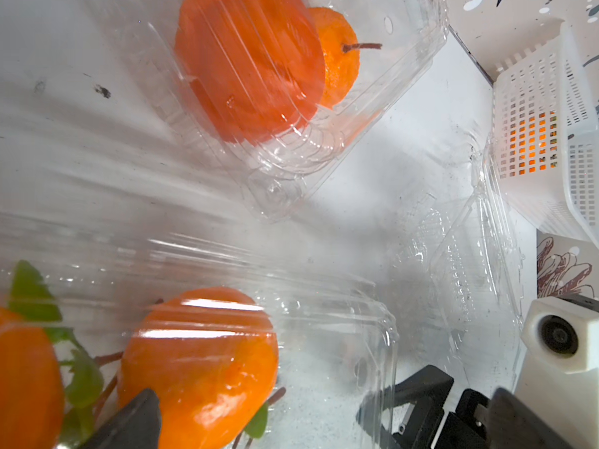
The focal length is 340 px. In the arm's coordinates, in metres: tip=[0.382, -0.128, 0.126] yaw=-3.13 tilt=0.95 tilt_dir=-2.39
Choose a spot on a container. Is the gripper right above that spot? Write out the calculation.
Container: pixel (221, 74)
Spot straight below the gripper: (216, 359)
Offset right in the image: about -0.002 m
Offset up in the image: about 0.113 m
Image right, in the arm's axes = (cos(yaw), sin(yaw)) = (cos(-3.13), sin(-3.13)) = (-1.000, -0.012)
Image up, in the arm's axes = (-sin(yaw), cos(yaw)) = (0.012, -1.000)
Move = offset right * image right + offset up * image up = -0.002 * (-1.000, -0.012) + 0.113 * (0.012, -1.000) = (0.003, -0.113) m
Target = tip + move = (0.382, -0.128) + (0.003, -0.113) = (0.385, -0.241) m
Distance to move = sqrt(0.003^2 + (-0.113)^2) = 0.113 m
Lined up (within 0.02 m)? 0.113 >= 0.02, so no
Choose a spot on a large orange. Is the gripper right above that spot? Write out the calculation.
Large orange: pixel (248, 40)
Spot straight below the gripper: (216, 359)
Offset right in the image: about 0.004 m
Offset up in the image: about 0.126 m
Image right, in the arm's axes = (cos(yaw), sin(yaw)) = (cos(-3.13), sin(-3.13)) = (-1.000, -0.012)
Image up, in the arm's axes = (-sin(yaw), cos(yaw)) = (0.012, -1.000)
Move = offset right * image right + offset up * image up = 0.004 * (-1.000, -0.012) + 0.126 * (0.012, -1.000) = (-0.002, -0.126) m
Target = tip + move = (0.382, -0.128) + (-0.002, -0.126) = (0.380, -0.254) m
Distance to move = sqrt((-0.002)^2 + (-0.126)^2) = 0.126 m
Lined up (within 0.02 m)? 0.126 >= 0.02, so no
